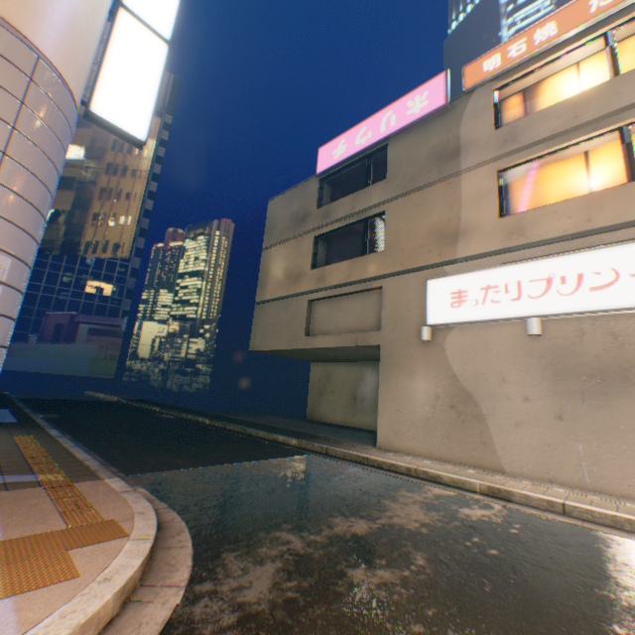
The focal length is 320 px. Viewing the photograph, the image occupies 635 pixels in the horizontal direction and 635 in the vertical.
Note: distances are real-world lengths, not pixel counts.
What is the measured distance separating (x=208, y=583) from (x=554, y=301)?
8.55 m

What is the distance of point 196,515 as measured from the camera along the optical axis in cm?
425

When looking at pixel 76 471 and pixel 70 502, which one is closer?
pixel 70 502

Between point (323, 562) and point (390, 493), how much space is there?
3.01 m

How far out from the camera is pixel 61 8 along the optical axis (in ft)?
10.8

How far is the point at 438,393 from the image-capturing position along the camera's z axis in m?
9.12

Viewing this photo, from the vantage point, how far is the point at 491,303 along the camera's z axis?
847cm

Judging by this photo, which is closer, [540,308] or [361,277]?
[540,308]

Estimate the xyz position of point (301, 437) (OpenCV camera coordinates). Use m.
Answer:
(-0.56, 4.08, 10.84)

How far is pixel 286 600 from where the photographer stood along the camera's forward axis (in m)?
2.68

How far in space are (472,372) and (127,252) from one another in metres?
26.3

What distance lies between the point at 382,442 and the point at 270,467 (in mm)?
4207

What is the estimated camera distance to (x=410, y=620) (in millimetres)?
2568

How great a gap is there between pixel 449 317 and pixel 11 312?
9.10 meters

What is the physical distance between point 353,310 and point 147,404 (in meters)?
14.5

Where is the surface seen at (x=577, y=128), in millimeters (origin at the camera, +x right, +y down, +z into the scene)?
(6736, -4888, 8211)

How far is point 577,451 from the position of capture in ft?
22.4

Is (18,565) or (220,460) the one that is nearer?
(18,565)

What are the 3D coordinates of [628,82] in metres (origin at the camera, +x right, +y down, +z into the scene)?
(7.54, -5.69, 7.70)

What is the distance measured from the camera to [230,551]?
3.41m

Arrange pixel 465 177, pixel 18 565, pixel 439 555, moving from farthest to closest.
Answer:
pixel 465 177 → pixel 439 555 → pixel 18 565

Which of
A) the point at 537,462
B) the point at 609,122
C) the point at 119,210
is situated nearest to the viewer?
the point at 537,462

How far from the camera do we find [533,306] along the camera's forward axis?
7801mm
